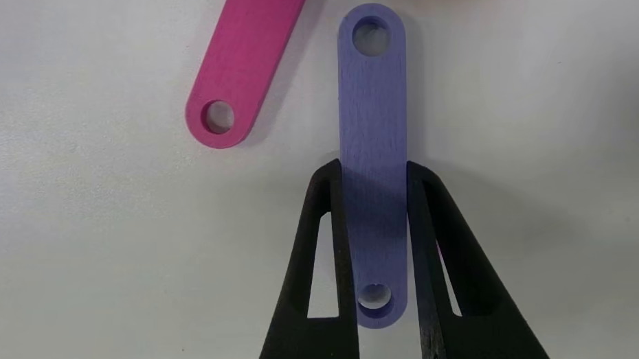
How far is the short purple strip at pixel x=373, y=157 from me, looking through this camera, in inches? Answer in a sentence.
The short purple strip at pixel x=373, y=157 sits 4 inches from the camera.

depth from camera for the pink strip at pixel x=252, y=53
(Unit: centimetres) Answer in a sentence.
The estimated depth of the pink strip at pixel x=252, y=53 from the camera is 12 centimetres.

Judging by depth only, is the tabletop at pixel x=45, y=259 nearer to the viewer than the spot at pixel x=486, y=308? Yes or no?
No

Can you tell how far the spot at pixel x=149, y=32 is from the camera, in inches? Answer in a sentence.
Looking through the camera, the spot at pixel x=149, y=32 is about 5 inches away.

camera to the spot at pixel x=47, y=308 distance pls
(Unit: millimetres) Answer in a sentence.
The camera sees the spot at pixel x=47, y=308 at a depth of 136 millimetres.

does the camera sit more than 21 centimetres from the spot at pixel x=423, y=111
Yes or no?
No

